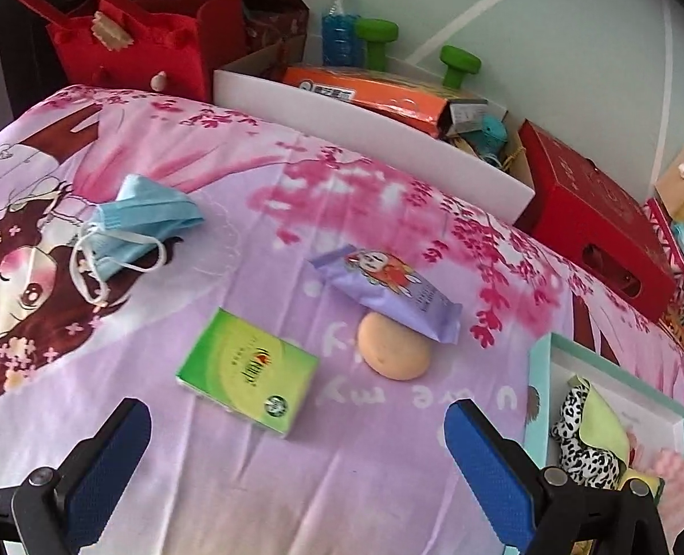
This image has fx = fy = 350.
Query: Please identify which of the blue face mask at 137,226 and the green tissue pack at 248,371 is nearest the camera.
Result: green tissue pack
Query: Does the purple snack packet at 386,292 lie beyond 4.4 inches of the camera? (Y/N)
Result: Y
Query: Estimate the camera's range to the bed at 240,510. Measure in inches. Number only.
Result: 5.7
